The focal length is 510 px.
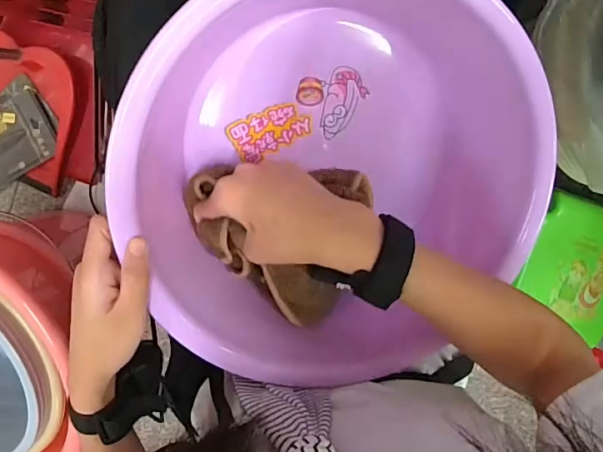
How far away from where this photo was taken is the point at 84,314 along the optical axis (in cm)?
32.5

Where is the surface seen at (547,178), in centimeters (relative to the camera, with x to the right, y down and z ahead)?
(19.2, -2.5, 36.0)

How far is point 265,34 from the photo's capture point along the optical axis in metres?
0.398

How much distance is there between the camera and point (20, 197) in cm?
80.1

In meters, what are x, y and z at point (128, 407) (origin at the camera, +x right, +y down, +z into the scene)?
(-0.120, 0.142, 0.357)

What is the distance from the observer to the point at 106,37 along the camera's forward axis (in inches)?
17.11

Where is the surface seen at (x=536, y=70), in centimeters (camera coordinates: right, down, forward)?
(17.1, -9.5, 32.1)

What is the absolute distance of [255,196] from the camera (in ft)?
1.153

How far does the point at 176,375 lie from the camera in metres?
0.492

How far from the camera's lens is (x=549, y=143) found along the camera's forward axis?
13.73 inches

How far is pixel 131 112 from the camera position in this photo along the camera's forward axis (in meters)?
0.293

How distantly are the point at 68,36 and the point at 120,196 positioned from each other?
55.4 cm

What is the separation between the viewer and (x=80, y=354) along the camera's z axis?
13.01 inches
